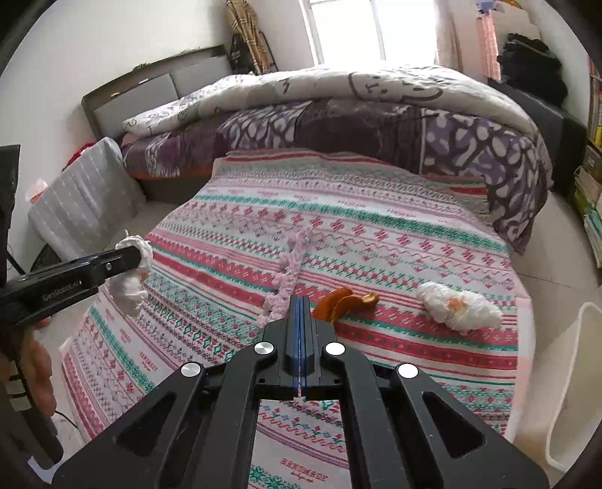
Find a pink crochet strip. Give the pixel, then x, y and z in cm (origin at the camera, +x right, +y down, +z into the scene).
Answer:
(290,271), at (-1.2, 3.0, 25.4)

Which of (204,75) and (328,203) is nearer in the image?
(328,203)

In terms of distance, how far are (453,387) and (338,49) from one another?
2755mm

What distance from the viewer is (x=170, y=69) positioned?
4.232 ft

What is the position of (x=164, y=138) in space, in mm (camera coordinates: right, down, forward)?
(-581, -451, 789)

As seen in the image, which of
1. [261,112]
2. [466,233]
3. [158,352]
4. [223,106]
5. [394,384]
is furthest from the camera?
[223,106]

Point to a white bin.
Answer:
(579, 377)

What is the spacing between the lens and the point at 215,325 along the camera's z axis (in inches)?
9.31

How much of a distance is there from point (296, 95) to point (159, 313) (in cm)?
56.3

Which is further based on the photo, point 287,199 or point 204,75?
point 204,75

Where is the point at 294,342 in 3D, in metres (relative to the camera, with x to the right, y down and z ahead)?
(-0.003, 0.038, 0.085)

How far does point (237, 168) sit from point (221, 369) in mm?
508

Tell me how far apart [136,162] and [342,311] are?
3.993ft

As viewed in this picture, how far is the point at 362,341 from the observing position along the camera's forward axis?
194mm

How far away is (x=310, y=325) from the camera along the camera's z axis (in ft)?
0.318

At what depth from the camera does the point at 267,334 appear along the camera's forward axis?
9.2cm

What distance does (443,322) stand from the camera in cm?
17.1

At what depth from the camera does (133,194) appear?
1.065m

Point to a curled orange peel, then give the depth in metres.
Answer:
[335,298], 0.207 metres

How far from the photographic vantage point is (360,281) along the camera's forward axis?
23.8 centimetres
